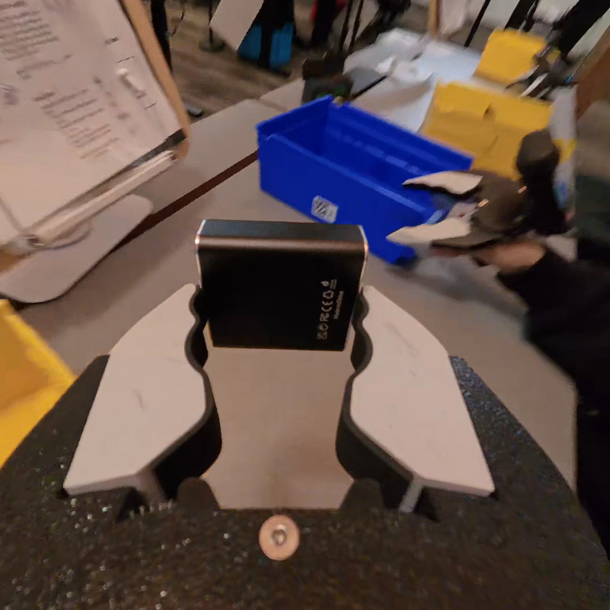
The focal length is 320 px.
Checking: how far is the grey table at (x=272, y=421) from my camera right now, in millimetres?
It's roughly 314 mm from the lens.
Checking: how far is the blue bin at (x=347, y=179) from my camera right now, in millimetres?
It's roughly 451 mm from the lens.
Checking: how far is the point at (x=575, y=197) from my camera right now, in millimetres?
It's roughly 1246 mm from the lens.
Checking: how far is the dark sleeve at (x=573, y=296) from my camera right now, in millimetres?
It's roughly 400 mm from the lens.
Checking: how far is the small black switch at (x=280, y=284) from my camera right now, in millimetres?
It's roughly 120 mm from the lens.
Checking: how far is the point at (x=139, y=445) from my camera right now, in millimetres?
It's roughly 63 mm from the lens.
